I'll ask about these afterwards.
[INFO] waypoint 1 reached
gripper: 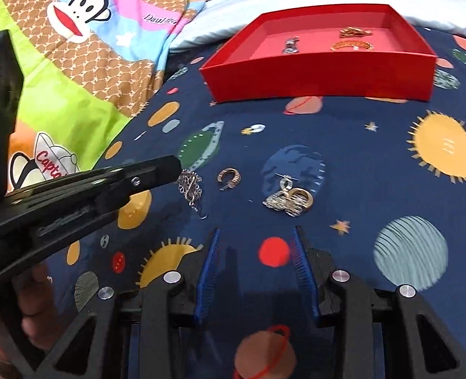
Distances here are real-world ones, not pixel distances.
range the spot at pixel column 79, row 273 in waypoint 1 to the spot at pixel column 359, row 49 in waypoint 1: 43.6 cm
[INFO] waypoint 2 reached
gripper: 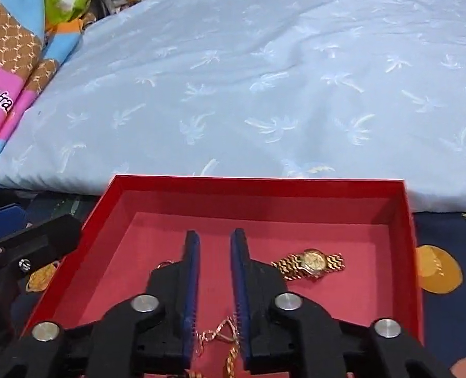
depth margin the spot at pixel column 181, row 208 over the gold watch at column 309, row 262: 5.7 cm
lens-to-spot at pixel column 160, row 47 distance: 51.1 cm
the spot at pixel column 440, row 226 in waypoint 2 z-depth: 21.7 cm
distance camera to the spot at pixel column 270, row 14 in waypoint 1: 31.9 cm
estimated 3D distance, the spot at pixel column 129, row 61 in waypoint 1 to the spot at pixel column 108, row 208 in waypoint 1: 51.0 cm
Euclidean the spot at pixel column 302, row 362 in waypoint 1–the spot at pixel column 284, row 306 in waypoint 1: 3.6 cm
